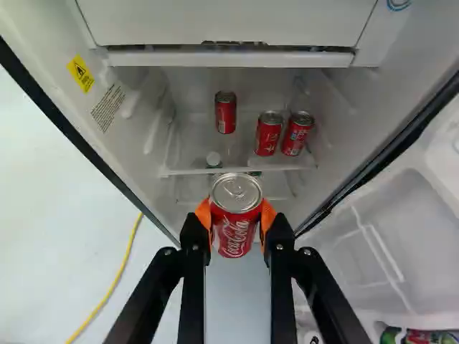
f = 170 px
> Judging by the image, how wide do you think the red can at (x=225, y=99) is? Roughly is fine.
5 centimetres
> how far away is the red can at (x=225, y=99) from the camera in this shot
Roughly is fine.
42 centimetres
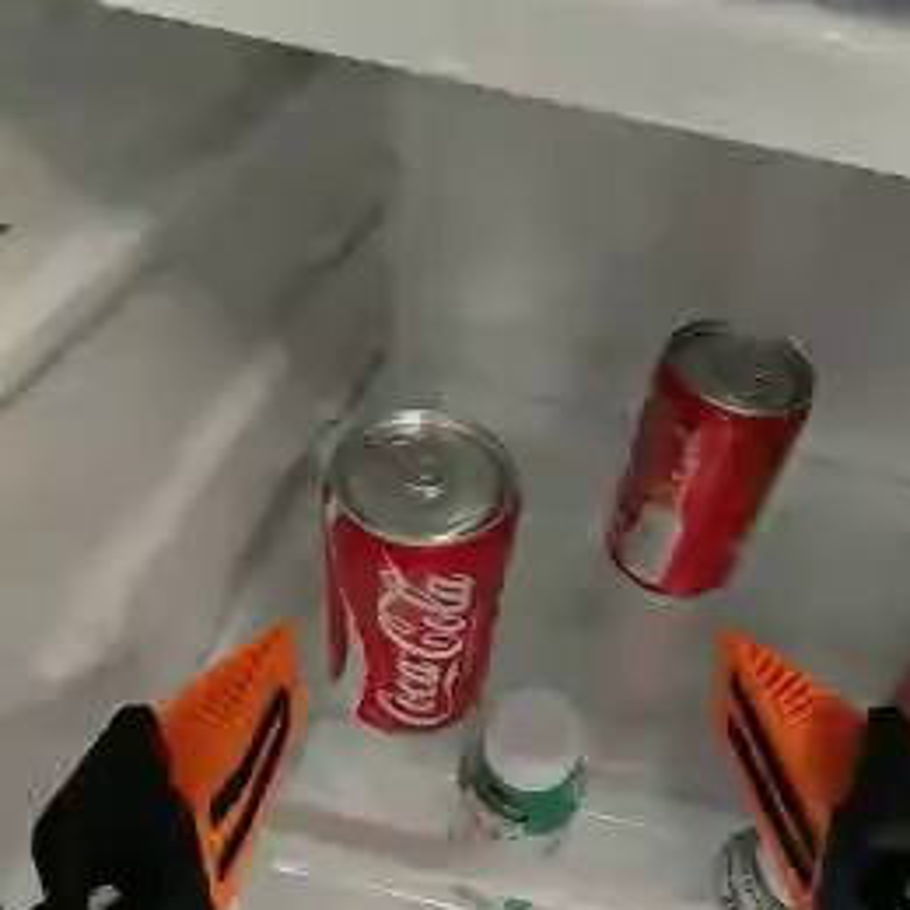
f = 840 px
> Judging by the image, how wide do you think the white cap at (x=533, y=736) is? Roughly is fine.
4 centimetres
> how far away is the white cap at (x=533, y=736) from the camera in this shot
Roughly is fine.
34 centimetres
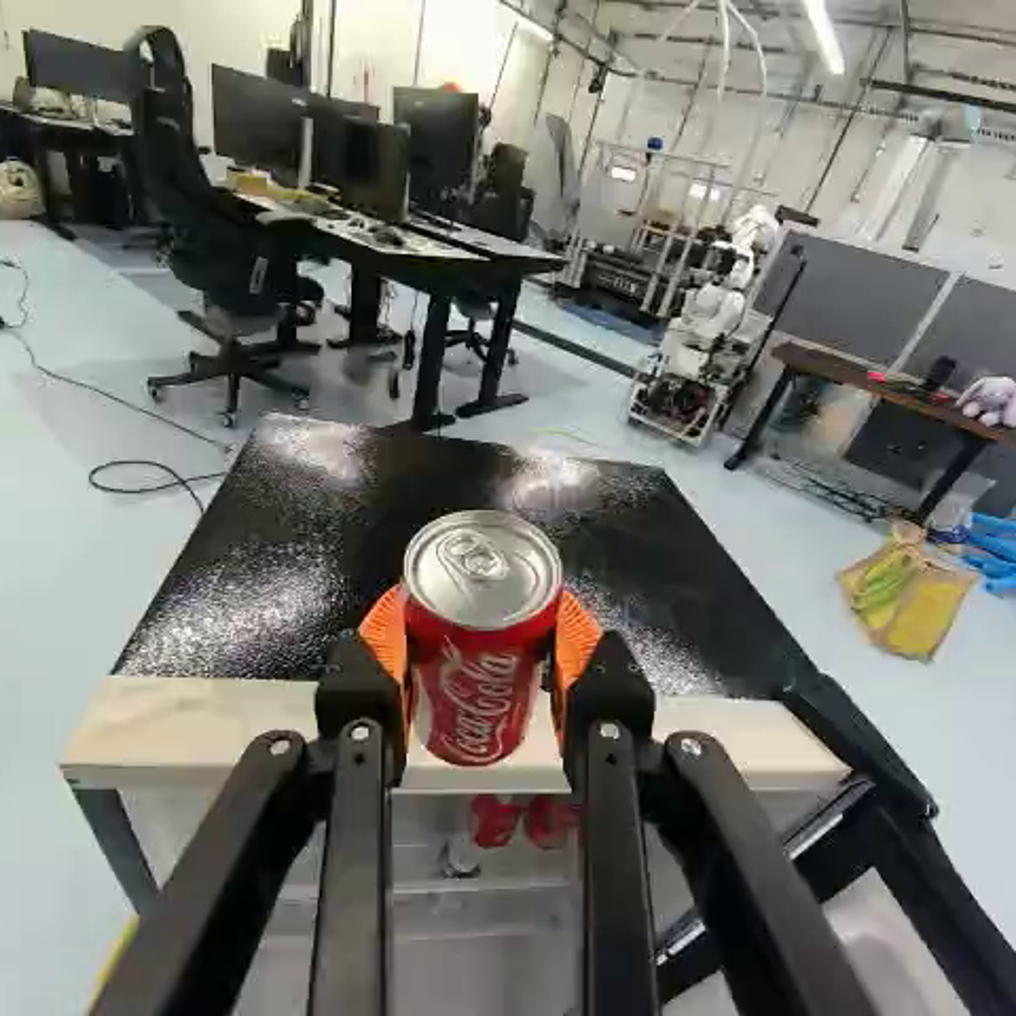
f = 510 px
> Judging by the image, how wide do you think the can at (x=483, y=570) is? Roughly is fine.
4 centimetres
> how far away is the can at (x=483, y=570) from the camera in this shot
Roughly is fine.
14 centimetres
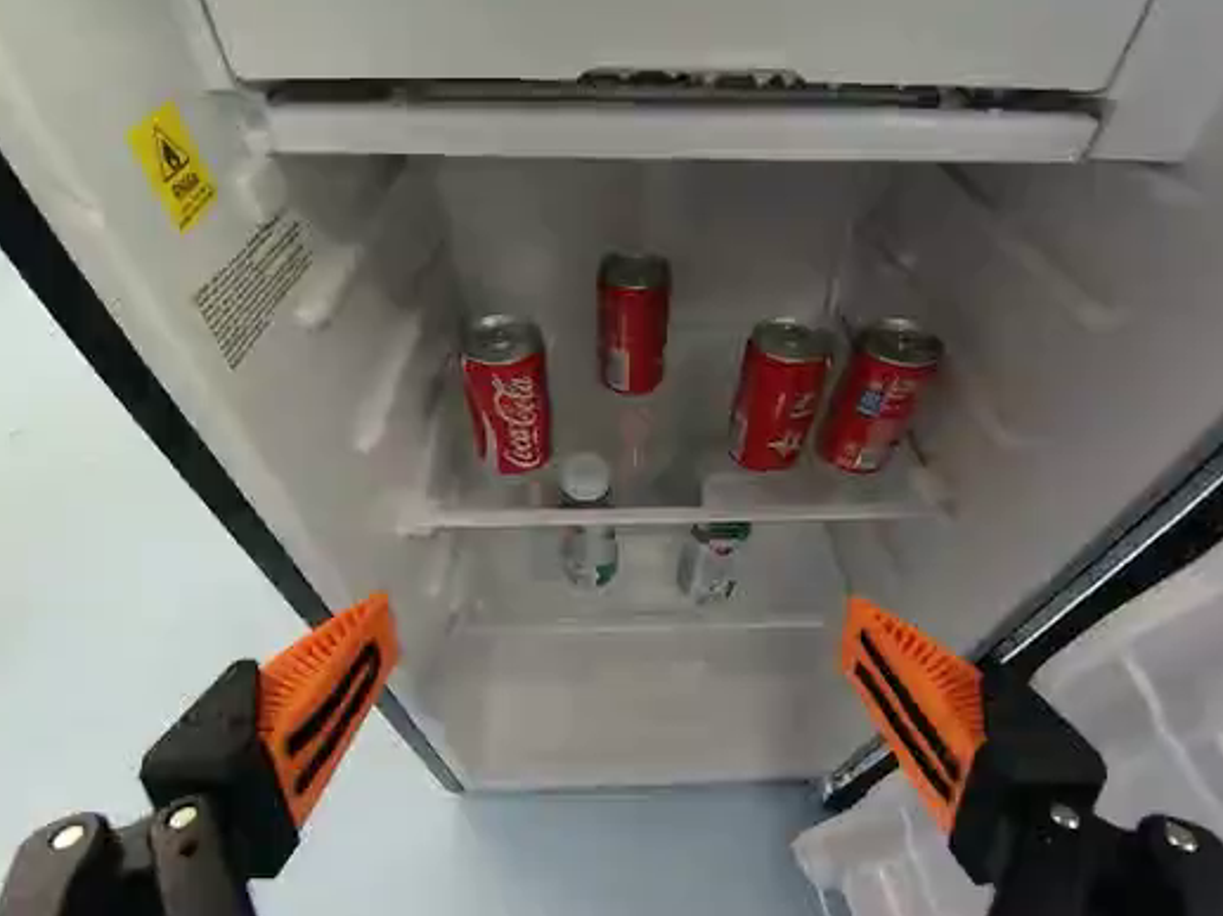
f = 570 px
> how far away is the drink can at (x=708, y=555) from the camera in this shot
Roughly is fine.
49 centimetres
